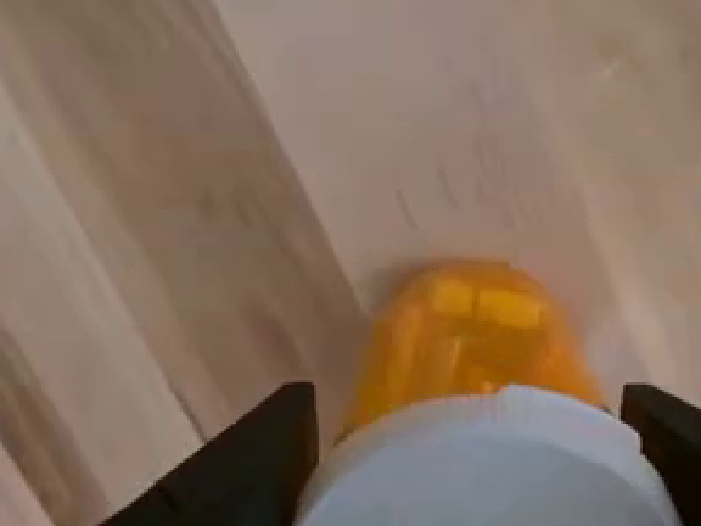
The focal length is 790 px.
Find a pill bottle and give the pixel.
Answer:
(470, 337)

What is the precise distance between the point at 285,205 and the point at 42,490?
0.287ft

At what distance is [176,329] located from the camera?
0.156 m

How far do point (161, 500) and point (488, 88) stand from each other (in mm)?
86

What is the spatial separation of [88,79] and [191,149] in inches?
0.87

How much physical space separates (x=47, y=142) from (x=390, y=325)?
0.074m

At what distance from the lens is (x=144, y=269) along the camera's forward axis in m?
0.154

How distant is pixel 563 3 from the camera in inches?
4.88

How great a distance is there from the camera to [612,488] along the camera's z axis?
7.2 cm

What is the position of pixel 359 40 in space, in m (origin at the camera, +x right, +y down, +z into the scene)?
(0.002, -0.037, 0.133)

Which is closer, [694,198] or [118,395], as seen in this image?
[694,198]

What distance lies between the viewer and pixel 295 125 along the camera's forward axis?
139 millimetres

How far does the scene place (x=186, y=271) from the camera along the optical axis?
15.2 cm

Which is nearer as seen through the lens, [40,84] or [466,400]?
[466,400]

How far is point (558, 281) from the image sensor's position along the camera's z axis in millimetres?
136

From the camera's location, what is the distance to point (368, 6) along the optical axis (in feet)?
0.429

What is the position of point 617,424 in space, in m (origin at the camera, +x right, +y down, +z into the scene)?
(0.027, 0.016, 0.077)
